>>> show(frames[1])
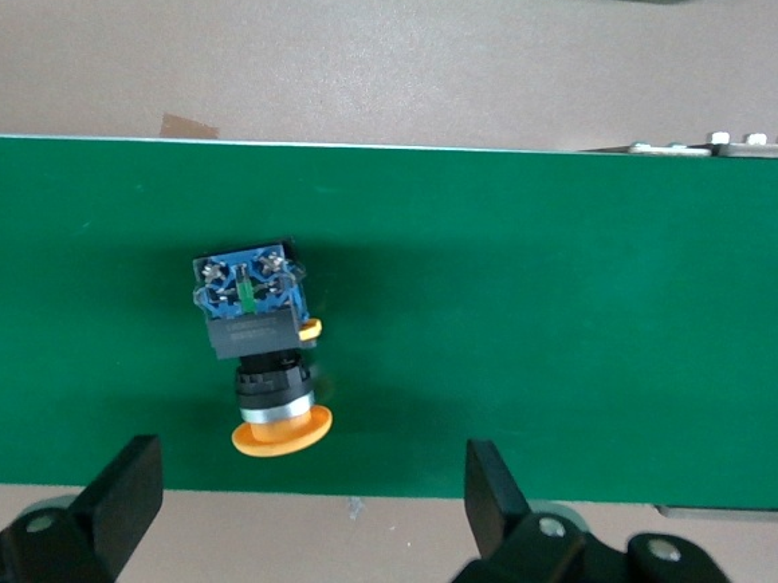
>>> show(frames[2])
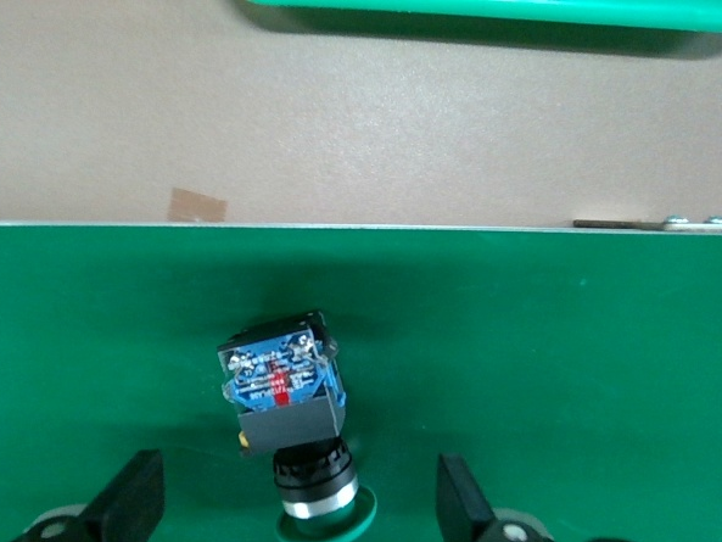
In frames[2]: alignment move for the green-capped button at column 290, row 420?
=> 0.4 cm left and 2.1 cm up should do it.
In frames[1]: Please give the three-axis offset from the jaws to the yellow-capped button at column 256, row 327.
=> Roughly 2.2 cm left, 3.5 cm up and 2.0 cm forward.
